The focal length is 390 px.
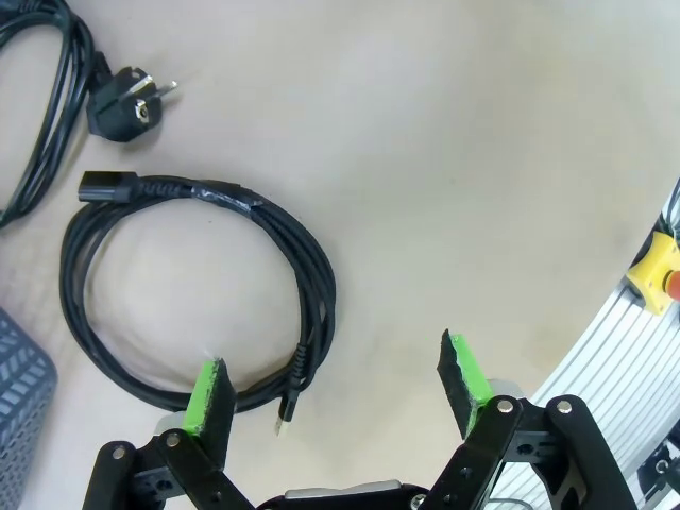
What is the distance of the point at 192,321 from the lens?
0.719 feet

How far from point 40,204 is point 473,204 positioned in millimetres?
271

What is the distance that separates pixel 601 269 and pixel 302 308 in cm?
21.2

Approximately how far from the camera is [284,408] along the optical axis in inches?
8.48

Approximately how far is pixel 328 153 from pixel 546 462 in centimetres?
17.4

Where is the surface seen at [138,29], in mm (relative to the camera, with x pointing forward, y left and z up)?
(173, 118, 134)

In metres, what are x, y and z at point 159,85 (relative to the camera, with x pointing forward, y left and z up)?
(0.183, 0.102, 0.098)

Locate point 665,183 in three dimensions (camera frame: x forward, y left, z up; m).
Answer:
(0.223, -0.256, 0.062)

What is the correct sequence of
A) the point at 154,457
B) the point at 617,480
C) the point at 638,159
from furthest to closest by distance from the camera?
the point at 638,159
the point at 154,457
the point at 617,480

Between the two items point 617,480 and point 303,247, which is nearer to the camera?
point 617,480

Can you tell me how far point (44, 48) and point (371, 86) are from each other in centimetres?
21.4

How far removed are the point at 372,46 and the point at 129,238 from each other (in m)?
0.177

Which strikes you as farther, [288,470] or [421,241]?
[288,470]

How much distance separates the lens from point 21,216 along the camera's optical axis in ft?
0.607

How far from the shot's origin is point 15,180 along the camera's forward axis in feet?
0.607

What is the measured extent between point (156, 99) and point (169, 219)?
0.068m

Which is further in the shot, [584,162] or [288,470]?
[288,470]

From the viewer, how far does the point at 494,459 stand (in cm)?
7.7

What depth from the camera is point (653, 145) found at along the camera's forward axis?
215 millimetres

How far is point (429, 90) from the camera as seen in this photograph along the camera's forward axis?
197 mm

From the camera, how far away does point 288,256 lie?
0.202 meters

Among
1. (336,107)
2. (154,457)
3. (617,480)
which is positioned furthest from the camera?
(336,107)

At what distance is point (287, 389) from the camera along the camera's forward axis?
21.6cm
